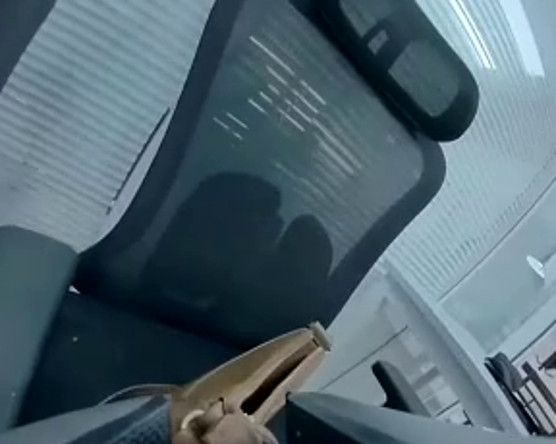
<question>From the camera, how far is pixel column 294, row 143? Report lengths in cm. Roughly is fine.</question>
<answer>About 43 cm</answer>
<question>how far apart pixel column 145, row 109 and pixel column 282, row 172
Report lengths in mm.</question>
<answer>About 286 mm</answer>
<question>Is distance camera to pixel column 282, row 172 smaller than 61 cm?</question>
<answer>Yep</answer>
